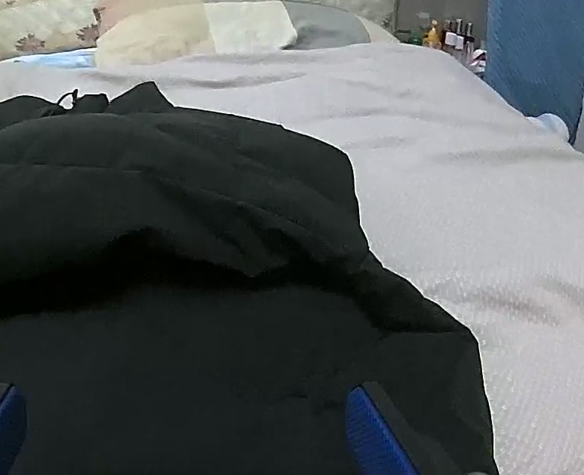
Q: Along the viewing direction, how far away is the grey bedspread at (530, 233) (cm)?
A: The grey bedspread at (530, 233) has a depth from the camera of 42.7 cm.
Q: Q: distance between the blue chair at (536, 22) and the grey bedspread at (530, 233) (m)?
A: The straight-line distance between the blue chair at (536, 22) and the grey bedspread at (530, 233) is 0.717 m.
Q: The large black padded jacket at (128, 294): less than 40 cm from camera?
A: Yes.
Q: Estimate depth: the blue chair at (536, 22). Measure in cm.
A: The camera sees the blue chair at (536, 22) at a depth of 86.0 cm.
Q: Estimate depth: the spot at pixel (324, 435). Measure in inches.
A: The camera is separated from the spot at pixel (324, 435) by 8.3 in.
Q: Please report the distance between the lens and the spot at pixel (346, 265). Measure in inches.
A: In camera coordinates, the spot at pixel (346, 265) has a depth of 10.6 in.
